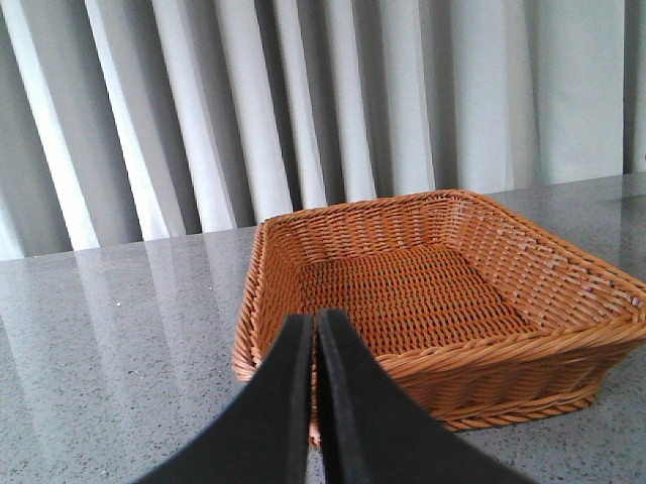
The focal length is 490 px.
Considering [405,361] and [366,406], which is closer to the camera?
[366,406]

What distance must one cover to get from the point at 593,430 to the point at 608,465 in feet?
0.09

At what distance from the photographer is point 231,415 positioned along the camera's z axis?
72 millimetres

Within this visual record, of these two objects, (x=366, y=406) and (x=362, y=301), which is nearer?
(x=366, y=406)

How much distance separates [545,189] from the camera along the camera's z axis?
0.76 m

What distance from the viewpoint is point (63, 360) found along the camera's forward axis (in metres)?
0.43

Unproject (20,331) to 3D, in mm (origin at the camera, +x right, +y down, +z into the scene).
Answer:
(-306, 113, 505)

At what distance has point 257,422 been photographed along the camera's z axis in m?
0.07

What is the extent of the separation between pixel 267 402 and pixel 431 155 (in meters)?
0.72

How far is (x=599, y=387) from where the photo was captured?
0.29 m

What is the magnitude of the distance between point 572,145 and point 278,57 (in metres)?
0.47

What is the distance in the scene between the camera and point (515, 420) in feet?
0.93

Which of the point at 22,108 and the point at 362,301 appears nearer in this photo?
the point at 362,301

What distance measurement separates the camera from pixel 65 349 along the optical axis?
450 millimetres

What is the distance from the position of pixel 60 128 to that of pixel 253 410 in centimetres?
74.1

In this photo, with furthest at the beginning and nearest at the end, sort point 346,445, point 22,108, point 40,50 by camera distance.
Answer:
point 22,108, point 40,50, point 346,445

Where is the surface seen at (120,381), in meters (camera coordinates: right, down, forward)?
(-0.156, 0.125, 0.385)

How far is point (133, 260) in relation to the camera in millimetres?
679

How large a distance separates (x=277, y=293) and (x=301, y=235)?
0.16 meters

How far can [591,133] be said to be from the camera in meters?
0.76

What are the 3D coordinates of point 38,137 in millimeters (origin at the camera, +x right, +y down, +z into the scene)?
(-435, -125, 762)

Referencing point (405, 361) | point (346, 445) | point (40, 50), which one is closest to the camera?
point (346, 445)

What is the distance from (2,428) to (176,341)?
0.447 feet
